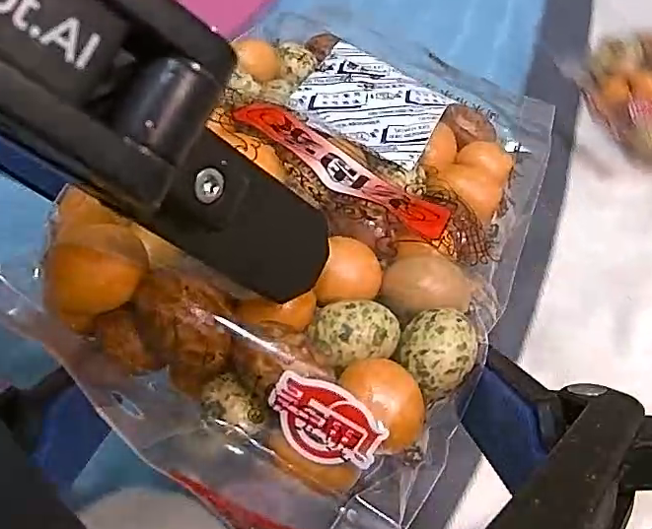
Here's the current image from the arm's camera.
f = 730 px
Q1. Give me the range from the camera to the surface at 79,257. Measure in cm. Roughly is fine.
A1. It's about 12 cm away.

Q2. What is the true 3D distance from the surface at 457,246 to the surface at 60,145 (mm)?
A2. About 96 mm, straight-line.

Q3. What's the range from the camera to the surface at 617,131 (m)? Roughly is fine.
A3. I'd say 0.34 m.

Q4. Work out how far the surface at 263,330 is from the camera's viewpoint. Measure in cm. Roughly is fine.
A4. 13 cm or so.

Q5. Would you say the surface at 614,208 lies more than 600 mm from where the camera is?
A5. No.

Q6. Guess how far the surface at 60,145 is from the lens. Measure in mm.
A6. Roughly 73 mm.

